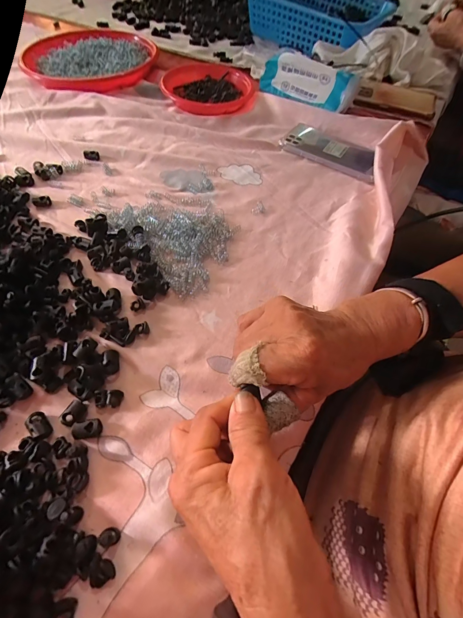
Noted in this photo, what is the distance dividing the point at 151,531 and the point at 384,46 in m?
0.885

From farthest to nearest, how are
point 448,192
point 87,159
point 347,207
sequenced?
point 448,192 → point 87,159 → point 347,207

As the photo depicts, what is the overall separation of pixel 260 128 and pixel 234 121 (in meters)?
0.049

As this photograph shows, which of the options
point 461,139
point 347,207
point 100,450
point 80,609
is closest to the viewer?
point 80,609

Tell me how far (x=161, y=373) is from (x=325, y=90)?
1.883 ft

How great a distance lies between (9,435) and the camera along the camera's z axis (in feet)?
0.779

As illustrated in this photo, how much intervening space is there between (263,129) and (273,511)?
0.545m

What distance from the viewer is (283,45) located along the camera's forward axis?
0.751 meters

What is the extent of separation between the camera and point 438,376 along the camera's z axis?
0.849ft

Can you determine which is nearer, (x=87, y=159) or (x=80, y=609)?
(x=80, y=609)

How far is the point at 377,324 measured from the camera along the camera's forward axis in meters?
0.238

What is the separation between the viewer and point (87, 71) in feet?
1.893

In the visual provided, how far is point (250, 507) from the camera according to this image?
0.141 metres

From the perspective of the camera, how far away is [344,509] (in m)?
0.231

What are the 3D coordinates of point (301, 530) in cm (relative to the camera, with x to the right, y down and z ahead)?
(3.2, 10.3, 14.0)

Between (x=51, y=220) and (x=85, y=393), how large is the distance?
234 millimetres

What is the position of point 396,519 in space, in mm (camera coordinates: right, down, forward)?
(104, 132, 190)

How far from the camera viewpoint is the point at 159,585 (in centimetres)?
18.6

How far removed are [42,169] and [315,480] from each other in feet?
1.647

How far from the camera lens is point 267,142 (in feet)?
1.585

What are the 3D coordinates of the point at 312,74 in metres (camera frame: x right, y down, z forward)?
(0.140, -0.406, 0.523)

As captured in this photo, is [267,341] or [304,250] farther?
[304,250]

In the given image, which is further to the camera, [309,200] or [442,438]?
[309,200]
